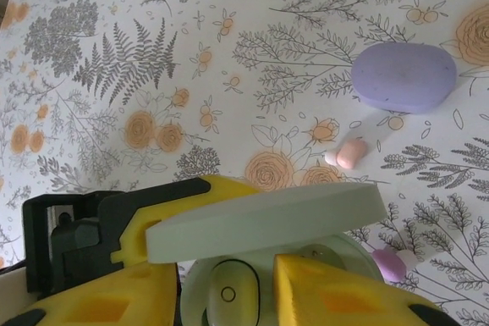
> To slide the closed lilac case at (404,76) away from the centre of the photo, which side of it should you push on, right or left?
left
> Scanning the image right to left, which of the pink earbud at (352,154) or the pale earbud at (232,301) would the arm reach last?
the pale earbud
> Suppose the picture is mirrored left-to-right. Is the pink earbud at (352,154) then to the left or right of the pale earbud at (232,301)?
left
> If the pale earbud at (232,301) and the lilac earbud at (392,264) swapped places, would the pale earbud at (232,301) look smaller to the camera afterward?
yes
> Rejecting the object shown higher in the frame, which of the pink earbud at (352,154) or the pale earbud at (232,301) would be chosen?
the pale earbud
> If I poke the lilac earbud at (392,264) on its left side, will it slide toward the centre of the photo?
no
